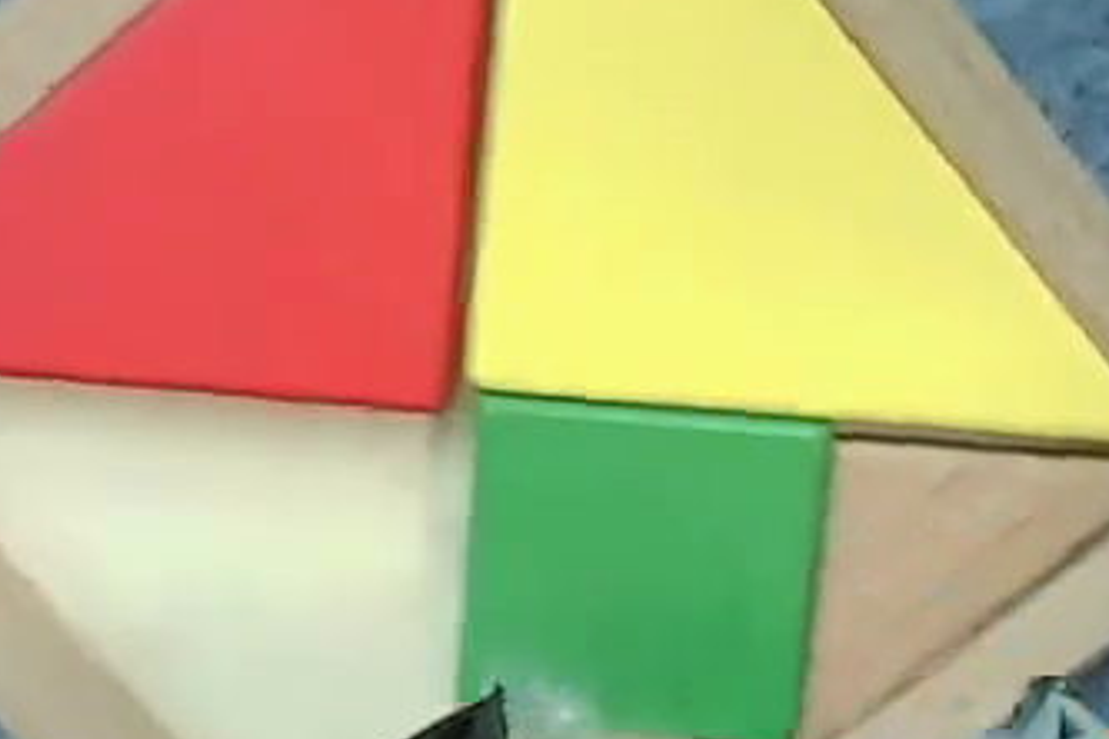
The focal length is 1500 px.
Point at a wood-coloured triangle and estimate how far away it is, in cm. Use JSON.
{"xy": [944, 530], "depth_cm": 14.5}
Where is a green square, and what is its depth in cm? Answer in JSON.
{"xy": [641, 540], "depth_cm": 14.7}
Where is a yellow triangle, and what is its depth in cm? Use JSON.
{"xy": [724, 224], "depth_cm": 14.1}
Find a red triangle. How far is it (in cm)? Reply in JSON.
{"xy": [228, 214], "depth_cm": 14.5}
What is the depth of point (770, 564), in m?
0.146
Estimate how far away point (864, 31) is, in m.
0.138
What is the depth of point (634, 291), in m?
0.143
